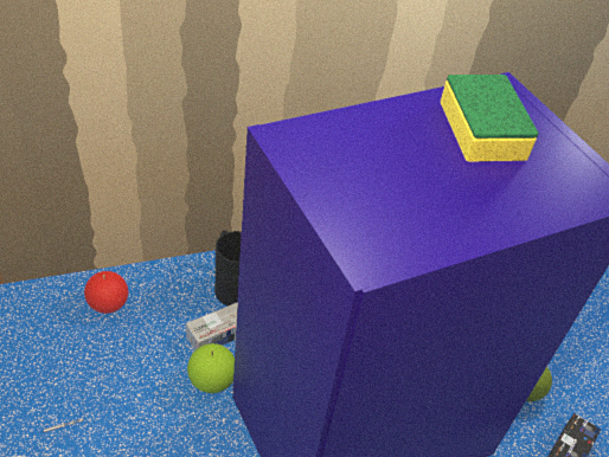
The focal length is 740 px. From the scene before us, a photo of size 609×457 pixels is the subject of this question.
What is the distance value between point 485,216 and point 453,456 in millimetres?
462

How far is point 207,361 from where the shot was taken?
1077 millimetres

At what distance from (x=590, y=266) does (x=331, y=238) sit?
30.5 cm

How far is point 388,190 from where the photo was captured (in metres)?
0.709

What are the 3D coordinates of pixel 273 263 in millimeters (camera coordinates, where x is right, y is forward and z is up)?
(-34, 786, -38)

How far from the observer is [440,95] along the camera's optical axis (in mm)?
831

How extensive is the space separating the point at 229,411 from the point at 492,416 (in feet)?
1.269

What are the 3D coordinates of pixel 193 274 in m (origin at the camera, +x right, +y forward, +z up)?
(-0.194, 1.285, -0.080)

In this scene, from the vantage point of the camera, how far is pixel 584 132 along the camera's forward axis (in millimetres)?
1785

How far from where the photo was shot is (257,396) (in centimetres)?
97.9

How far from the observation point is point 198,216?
5.190 ft

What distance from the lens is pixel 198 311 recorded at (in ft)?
4.023

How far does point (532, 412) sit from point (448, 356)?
456 mm

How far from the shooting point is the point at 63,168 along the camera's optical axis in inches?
54.56
